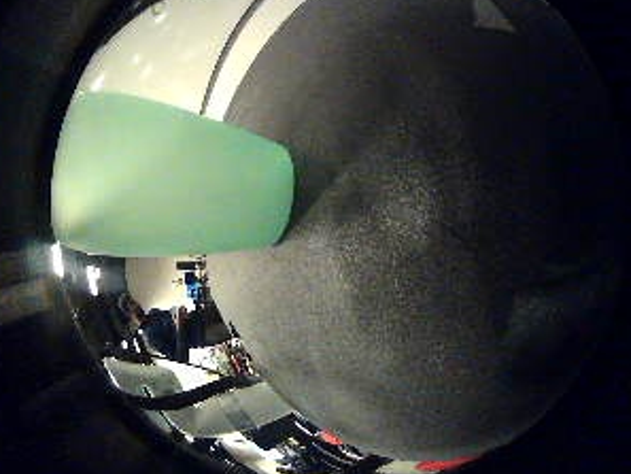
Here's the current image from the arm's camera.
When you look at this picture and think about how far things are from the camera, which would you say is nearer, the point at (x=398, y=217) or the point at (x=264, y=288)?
point at (x=398, y=217)

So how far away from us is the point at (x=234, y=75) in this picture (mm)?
473

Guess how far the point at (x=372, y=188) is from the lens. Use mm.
58

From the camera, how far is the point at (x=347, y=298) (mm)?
71

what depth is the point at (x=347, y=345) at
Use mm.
72

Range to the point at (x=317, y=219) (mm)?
83

